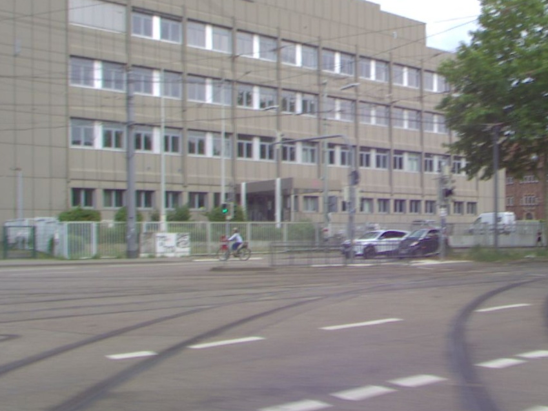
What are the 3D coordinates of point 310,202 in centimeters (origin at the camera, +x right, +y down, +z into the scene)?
(376, -33, 6362)

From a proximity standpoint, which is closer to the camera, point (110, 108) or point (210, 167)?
point (110, 108)

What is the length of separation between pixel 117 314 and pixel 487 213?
70517mm

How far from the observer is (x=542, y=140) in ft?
106

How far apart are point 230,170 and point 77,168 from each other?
42.6ft

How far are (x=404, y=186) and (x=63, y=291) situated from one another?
5623 cm

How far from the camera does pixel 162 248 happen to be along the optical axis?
122 ft

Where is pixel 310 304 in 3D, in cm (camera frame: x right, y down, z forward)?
(75, 196, 1298)

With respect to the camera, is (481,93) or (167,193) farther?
(167,193)

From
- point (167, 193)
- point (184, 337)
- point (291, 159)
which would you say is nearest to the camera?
point (184, 337)

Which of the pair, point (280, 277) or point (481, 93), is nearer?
point (280, 277)

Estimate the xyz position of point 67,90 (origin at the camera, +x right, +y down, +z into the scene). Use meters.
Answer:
(-15.57, -8.45, 52.37)

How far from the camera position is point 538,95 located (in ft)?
106

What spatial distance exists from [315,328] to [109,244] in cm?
3272

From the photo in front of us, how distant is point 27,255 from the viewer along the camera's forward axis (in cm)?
3809

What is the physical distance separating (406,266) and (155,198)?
3373 cm

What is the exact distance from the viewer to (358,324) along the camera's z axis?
1005 cm

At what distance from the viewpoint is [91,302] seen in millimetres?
14278

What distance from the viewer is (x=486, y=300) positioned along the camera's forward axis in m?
13.4

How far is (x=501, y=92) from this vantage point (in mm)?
29239

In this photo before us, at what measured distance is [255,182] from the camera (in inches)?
2213

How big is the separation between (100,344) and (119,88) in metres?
48.0

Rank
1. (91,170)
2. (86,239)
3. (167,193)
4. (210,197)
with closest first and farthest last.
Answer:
(86,239), (167,193), (91,170), (210,197)
